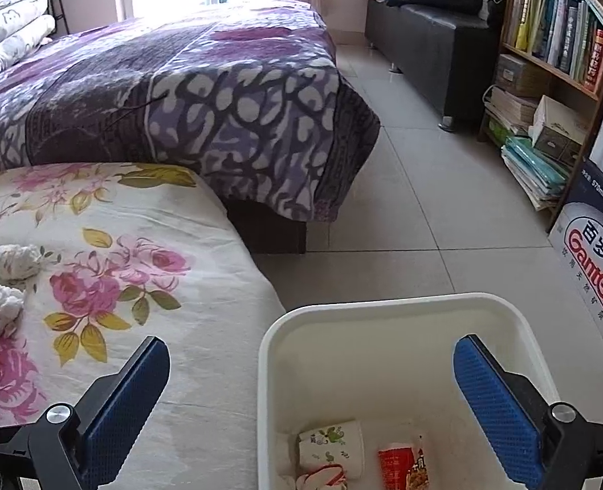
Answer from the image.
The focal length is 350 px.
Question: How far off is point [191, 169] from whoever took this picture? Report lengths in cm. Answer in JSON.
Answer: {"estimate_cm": 50.7}

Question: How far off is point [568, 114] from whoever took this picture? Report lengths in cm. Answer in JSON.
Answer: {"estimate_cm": 66.8}

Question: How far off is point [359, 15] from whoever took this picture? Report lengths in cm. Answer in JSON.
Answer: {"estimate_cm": 204.2}

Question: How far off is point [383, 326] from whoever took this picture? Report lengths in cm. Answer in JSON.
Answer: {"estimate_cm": 28.1}

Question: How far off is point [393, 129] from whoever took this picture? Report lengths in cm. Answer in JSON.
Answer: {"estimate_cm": 112.3}

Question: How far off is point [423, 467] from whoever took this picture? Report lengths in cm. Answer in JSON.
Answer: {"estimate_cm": 34.8}

